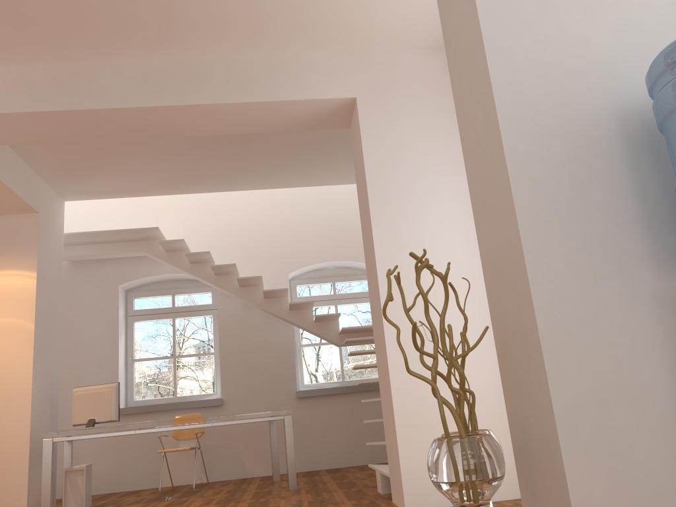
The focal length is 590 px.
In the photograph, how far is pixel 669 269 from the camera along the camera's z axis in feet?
5.54

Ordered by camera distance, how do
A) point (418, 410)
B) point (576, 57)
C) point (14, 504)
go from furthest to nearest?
point (14, 504) → point (418, 410) → point (576, 57)

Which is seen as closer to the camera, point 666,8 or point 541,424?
point 541,424

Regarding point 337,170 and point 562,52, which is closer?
point 562,52

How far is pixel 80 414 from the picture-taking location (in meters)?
5.76

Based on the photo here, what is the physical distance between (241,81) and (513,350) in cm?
341

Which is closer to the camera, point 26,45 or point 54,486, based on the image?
point 26,45

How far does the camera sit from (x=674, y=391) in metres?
1.59

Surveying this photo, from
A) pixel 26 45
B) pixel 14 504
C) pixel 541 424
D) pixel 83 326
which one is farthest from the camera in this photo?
pixel 83 326

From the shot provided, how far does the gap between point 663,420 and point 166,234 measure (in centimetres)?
741

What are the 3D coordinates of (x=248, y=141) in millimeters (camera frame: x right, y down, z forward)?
(-907, -1134, 5934)

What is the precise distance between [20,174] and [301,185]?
3.02 meters

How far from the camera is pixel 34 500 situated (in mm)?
5562

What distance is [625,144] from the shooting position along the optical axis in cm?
179

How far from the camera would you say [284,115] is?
4699 mm

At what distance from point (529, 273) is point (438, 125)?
307 cm

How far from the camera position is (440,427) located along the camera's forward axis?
12.8 ft

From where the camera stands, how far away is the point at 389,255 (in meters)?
4.21

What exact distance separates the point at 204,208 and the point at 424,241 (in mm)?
4826

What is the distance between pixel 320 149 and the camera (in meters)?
6.27

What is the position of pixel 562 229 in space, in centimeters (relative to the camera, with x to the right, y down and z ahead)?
(65, -7, 170)

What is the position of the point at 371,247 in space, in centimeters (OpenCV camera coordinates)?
(25, -4, 432)

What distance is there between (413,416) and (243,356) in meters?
4.29
